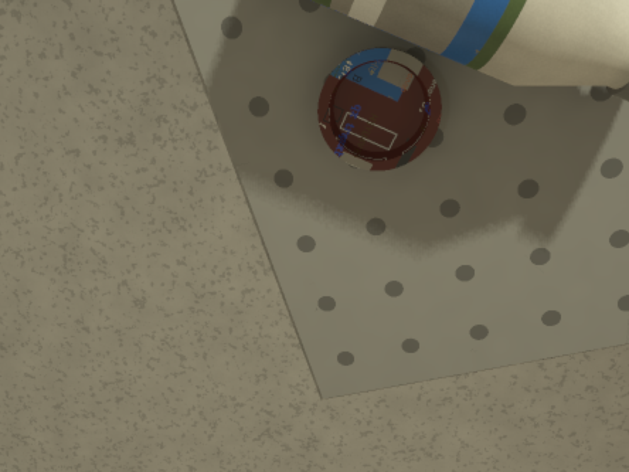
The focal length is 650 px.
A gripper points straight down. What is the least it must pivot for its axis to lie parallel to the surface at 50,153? 90°.
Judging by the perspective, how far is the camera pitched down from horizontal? 65°.
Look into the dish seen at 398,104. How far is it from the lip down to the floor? 0.3 inches.
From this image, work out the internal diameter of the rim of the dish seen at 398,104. 1.7 inches.
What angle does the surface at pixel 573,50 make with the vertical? 64°.
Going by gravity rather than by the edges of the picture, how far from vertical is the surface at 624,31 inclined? 61°.
